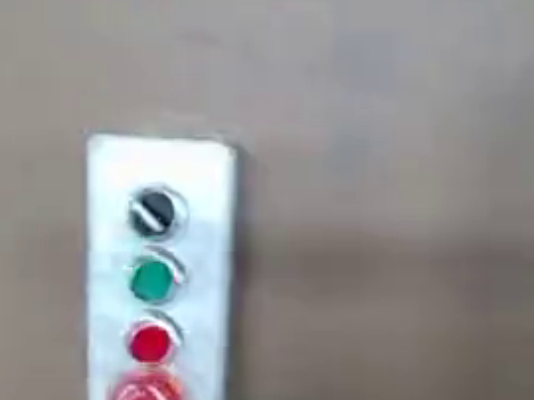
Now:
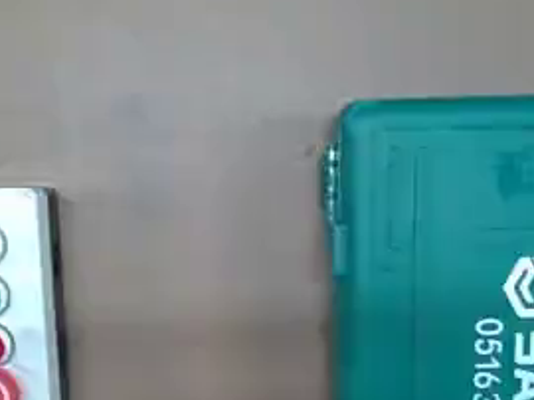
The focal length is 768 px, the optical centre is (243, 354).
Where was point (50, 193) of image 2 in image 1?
[239, 152]
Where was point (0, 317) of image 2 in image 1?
[168, 306]
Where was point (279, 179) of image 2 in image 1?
[529, 153]
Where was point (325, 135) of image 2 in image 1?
out of view
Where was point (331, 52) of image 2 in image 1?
out of view
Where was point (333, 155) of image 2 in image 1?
out of view
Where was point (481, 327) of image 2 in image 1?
out of view
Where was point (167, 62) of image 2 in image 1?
out of view
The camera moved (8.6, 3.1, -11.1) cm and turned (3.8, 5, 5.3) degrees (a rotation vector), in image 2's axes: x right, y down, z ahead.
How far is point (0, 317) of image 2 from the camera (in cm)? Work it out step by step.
Match in image 1: (168, 306)
Lens distortion: small
Without the rotation = (168, 306) rotated by (-3.8, -5, -5.3) degrees = (98, 367)
Parallax in x = 98 - 0 = 98 px
Pixels from centre = 98 - 243 = -145 px
Depth = (focal length * move right - pixels from centre * move ahead) / parallax = (768 * 8.6 - (-145) * (-11.1)) / 98 = (6604.8 - 1609.5) / 98 = 4995.3 / 98 = 51.0 cm
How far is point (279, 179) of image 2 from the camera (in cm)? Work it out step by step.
Match in image 1: (529, 153)
Lens distortion: small
Without the rotation = (529, 153) rotated by (-3.8, -5, -5.3) degrees = (435, 190)
Parallax in x = 435 - 279 = 156 px
Pixels from centre = 435 - 243 = 192 px
Depth = (focal length * move right - pixels from centre * move ahead) / parallax = (768 * 8.6 - 192 * (-11.1)) / 156 = (6604.8 - (-2131.2)) / 156 = 8736 / 156 = 56.0 cm
